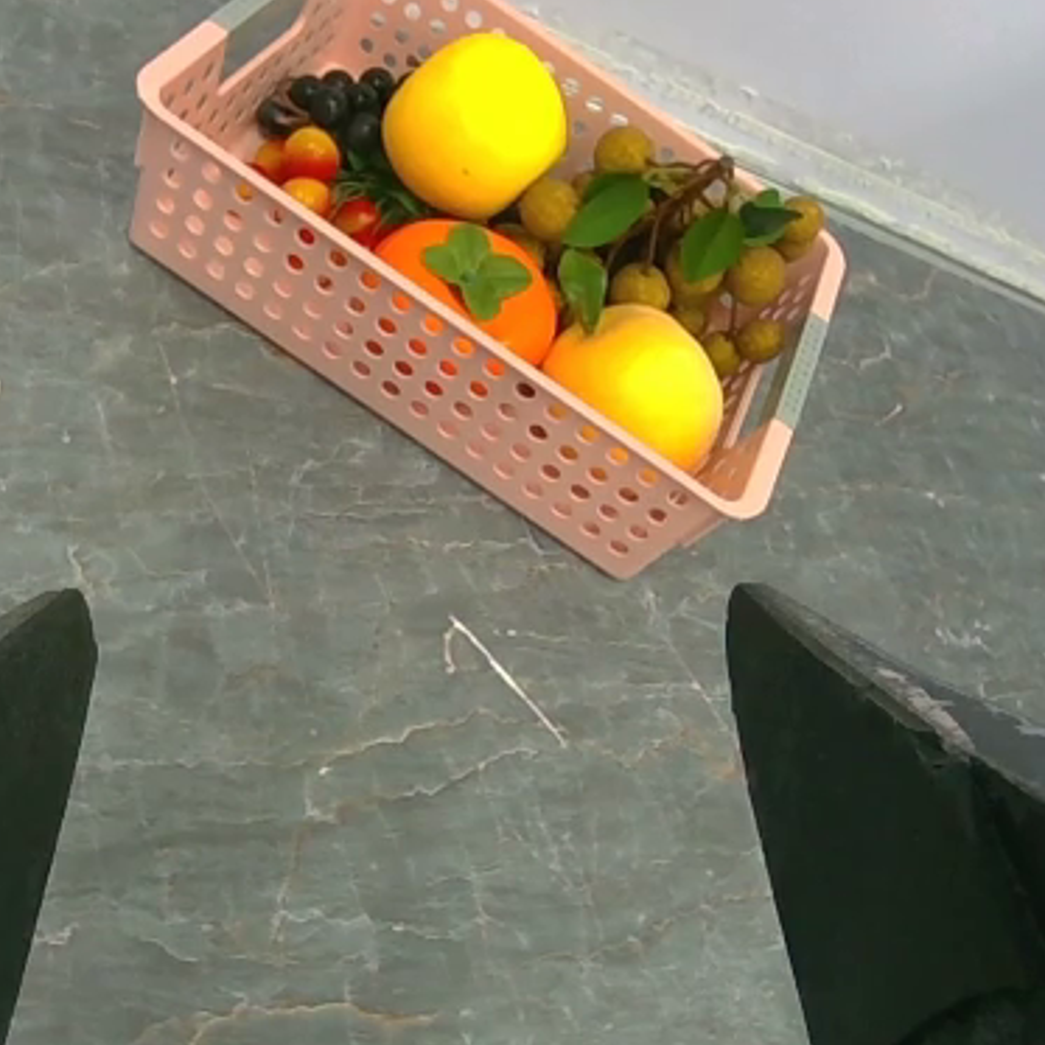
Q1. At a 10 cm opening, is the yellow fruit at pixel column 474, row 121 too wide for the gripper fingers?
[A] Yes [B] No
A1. [B] No

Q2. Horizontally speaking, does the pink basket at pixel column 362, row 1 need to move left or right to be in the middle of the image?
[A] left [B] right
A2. [B] right

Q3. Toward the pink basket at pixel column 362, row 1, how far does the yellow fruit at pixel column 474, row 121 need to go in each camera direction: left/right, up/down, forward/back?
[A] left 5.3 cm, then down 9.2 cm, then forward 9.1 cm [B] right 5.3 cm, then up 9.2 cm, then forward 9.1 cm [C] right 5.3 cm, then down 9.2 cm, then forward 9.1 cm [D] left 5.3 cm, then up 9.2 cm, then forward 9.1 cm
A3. [D] left 5.3 cm, then up 9.2 cm, then forward 9.1 cm

